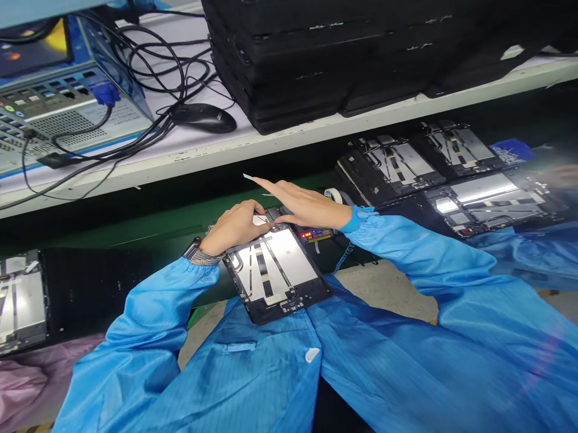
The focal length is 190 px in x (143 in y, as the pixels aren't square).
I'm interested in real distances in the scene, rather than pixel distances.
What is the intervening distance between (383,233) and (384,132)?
0.461 m

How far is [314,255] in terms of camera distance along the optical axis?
693 mm

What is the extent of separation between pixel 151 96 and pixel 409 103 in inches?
20.28

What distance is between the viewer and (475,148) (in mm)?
568

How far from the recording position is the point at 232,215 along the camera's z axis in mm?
295

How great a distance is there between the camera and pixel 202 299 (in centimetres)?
67.4

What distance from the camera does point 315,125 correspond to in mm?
350

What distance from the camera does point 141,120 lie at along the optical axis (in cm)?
32.6

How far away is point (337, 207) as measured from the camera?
311 mm

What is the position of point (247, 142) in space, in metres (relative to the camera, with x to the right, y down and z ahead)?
(-0.076, -0.176, 0.337)

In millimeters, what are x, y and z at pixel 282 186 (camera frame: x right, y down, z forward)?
(-13, -66, 316)

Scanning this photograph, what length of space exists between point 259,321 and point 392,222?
0.988 ft

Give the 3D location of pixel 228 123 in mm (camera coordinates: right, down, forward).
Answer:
(-111, -224, 338)

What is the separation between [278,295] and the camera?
0.330m

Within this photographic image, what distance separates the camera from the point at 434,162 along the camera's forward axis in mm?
549

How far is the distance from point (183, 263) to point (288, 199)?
0.205 metres

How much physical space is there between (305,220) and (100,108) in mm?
411
